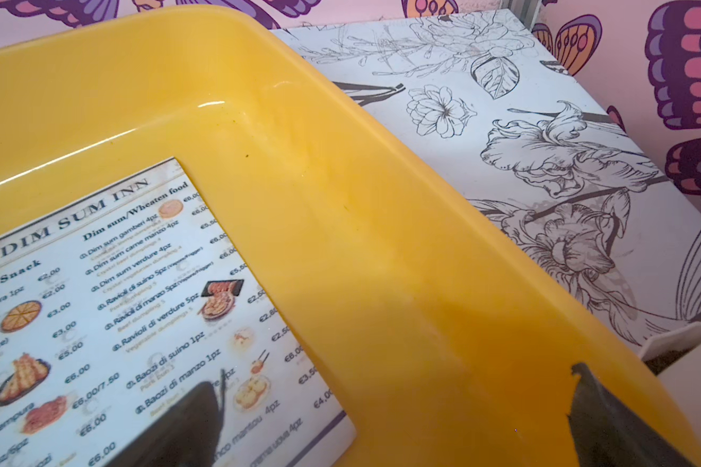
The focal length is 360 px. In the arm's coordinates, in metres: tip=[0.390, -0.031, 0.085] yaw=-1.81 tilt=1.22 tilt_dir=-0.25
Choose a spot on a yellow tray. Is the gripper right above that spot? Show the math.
Yellow tray: at (390, 216)
Going straight down, the gripper lands at: (391, 456)
Offset right in the picture ≈ -0.003 m
Offset up in the picture ≈ 0.092 m
Picture right, in the arm's axes = (cos(yaw), sin(yaw)) = (cos(-1.81), sin(-1.81)) = (-0.237, -0.972)
Picture up, in the arm's axes = (-sin(yaw), cos(yaw)) = (0.972, -0.237)
Move = offset right × picture right + offset up × picture up = -0.003 × (-0.237, -0.972) + 0.092 × (0.972, -0.237) = (0.090, -0.019) m
Target = tip + move = (0.390, -0.031) + (0.090, -0.019) = (0.480, -0.050) m
Distance to move = √(0.090² + (-0.019)²) = 0.092 m
Lined up (within 0.02 m)? 0.092 ≥ 0.02, so no
